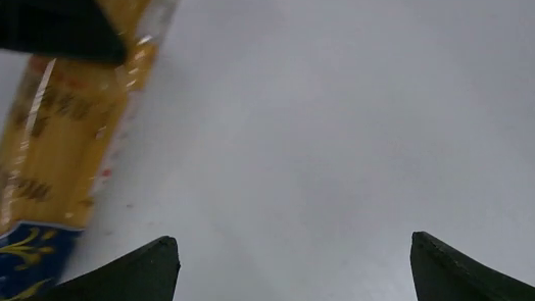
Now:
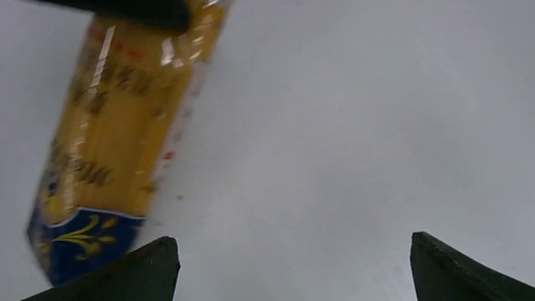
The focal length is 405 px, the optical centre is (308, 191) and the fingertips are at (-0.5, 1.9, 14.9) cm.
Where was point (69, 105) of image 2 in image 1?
[11, 128]
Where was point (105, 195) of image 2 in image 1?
[45, 209]
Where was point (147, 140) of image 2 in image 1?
[86, 159]
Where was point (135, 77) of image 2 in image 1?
[74, 103]
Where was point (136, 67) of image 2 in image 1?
[76, 95]
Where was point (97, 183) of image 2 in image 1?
[37, 198]
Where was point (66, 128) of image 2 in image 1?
[7, 148]
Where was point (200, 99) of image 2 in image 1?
[136, 122]
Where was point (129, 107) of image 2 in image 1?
[68, 130]
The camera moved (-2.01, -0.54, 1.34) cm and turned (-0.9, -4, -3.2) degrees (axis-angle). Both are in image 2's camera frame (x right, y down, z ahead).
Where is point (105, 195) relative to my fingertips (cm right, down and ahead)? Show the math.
Match in image 1: (45, 209)
Lens distortion: small, but the shift is too small to rely on once the turn is undone
Depth by eye: about 23.3 cm
Right of the camera = (x - centre x) * depth / focal length = (105 - 308) * 23.3 / 405 = -11.7 cm
Down from the camera = (y - centre y) * depth / focal length = (195 - 191) * 23.3 / 405 = 0.2 cm
Offset = (right, down, depth) - fingertips = (-11.7, 0.2, 23.3) - (-0.5, 1.9, 14.9) = (-11.2, -1.7, 8.4) cm
If I closed now, would that point be between the fingertips? no
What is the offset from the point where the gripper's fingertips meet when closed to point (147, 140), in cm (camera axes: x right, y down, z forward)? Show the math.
Match in image 1: (86, 159)
Lens distortion: too large to triangulate
Depth by eye: about 23.9 cm
Right of the camera = (x - centre x) * depth / focal length = (147 - 308) * 23.9 / 405 = -9.5 cm
Down from the camera = (y - centre y) * depth / focal length = (140 - 191) * 23.9 / 405 = -3.0 cm
Offset = (right, down, depth) - fingertips = (-9.5, -3.0, 23.9) - (-0.5, 1.9, 14.9) = (-9.0, -4.9, 9.0) cm
If I closed now, would that point be between the fingertips? no
